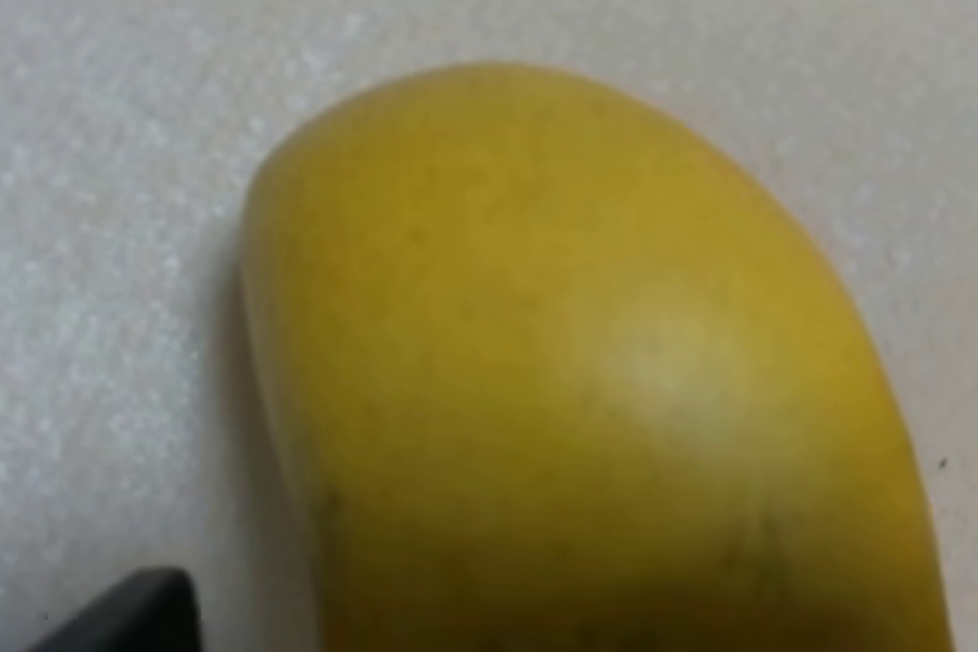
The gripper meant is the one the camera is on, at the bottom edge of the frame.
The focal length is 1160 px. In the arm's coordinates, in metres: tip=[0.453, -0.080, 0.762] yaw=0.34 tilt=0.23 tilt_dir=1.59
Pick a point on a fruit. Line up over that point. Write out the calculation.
Fruit: pixel (589, 461)
Spot straight below the gripper: (597, 637)
Gap right in the image: about -0.004 m
Gap up in the image: about 0.027 m
Image right, in the arm's axes = (cos(yaw), sin(yaw)) = (cos(0.34), sin(0.34)) = (0.943, 0.333)
Image up, in the arm's axes = (-sin(yaw), cos(yaw)) = (-0.333, 0.943)
Move = gap right * image right + gap up * image up = -0.004 * (0.943, 0.333) + 0.027 * (-0.333, 0.943) = (-0.013, 0.024) m
Target = tip + move = (0.453, -0.080) + (-0.013, 0.024) = (0.440, -0.056) m
Distance to move = sqrt((-0.013)^2 + 0.024^2) = 0.027 m
Lined up before moving (within 0.02 m)? 0.027 >= 0.02, so no
